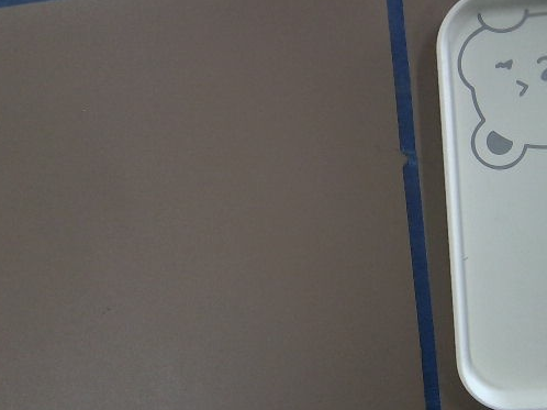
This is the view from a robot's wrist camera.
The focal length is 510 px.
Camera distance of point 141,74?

I'd estimate 34.7 cm.

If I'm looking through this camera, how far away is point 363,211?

Roughly 33.6 cm from the viewpoint.

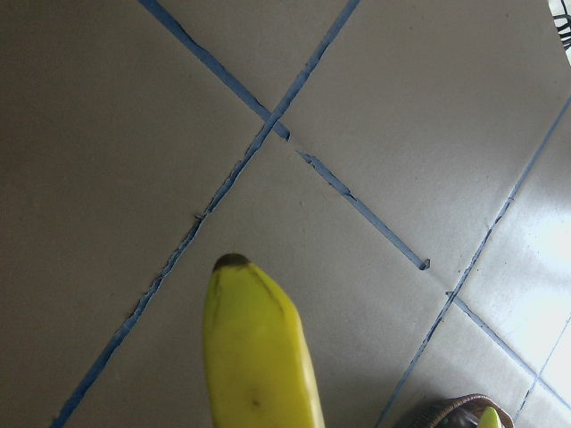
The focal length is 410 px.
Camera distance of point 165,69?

I'd estimate 32.5 cm.

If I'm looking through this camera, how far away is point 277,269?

Roughly 42.5 cm from the viewpoint.

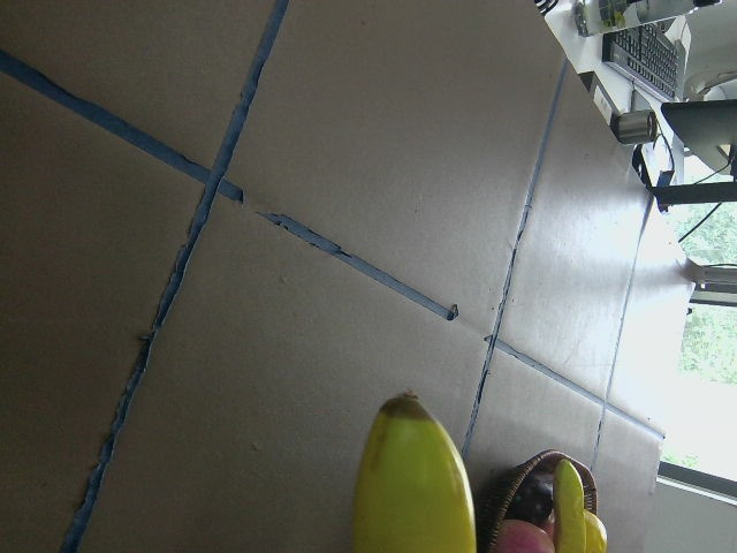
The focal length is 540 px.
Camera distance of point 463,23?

I'd estimate 54.6 cm.

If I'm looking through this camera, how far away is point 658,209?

Roughly 104.8 cm from the viewpoint.

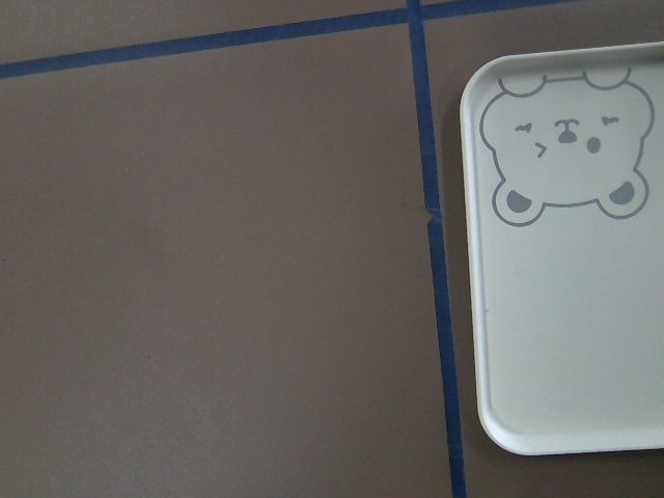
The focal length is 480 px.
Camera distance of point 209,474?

I'd estimate 35.7 cm.

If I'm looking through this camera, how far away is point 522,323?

Roughly 33.2 cm from the viewpoint.

